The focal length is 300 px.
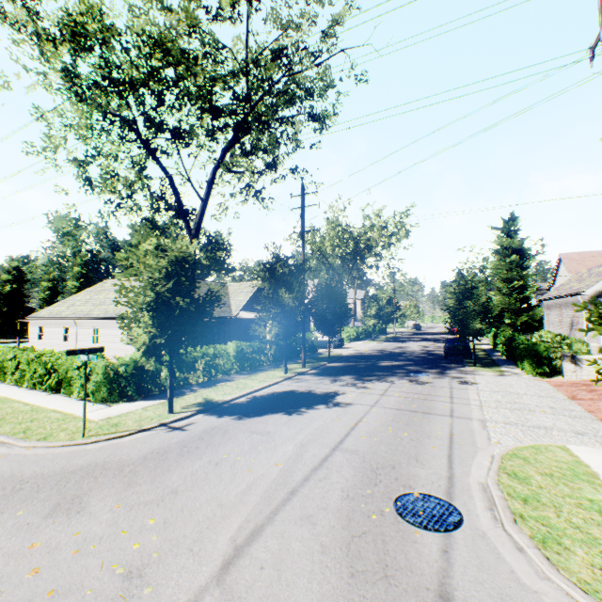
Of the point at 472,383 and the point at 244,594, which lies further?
the point at 472,383

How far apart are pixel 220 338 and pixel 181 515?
2700cm

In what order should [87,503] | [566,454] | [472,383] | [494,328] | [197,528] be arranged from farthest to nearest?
[494,328] → [472,383] → [566,454] → [87,503] → [197,528]

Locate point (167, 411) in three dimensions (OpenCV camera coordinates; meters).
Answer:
(-4.60, 3.82, 10.41)

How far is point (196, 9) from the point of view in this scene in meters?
13.9

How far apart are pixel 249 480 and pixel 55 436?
6.19m

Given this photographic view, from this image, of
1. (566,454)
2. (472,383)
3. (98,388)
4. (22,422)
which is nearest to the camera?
(566,454)

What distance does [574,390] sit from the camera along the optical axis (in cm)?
1338

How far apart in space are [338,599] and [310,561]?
25.9 inches

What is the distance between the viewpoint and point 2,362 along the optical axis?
15336mm

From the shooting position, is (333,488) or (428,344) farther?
(428,344)

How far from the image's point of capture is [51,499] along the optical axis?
570 centimetres

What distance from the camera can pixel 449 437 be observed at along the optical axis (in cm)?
847

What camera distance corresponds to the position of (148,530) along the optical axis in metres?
4.86

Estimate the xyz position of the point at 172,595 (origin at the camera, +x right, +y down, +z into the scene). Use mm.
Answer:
(-1585, 3639, 3715)

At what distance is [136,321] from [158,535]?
6285mm

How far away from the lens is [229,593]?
12.3 feet

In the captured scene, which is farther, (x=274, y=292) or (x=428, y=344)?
(x=428, y=344)

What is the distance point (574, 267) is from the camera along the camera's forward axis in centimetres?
4256

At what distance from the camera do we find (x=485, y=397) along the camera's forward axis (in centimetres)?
1252

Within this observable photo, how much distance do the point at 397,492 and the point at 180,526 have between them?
399 centimetres

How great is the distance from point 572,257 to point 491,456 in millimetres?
52275

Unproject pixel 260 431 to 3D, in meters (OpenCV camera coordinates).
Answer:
(-1.23, 3.93, 9.08)
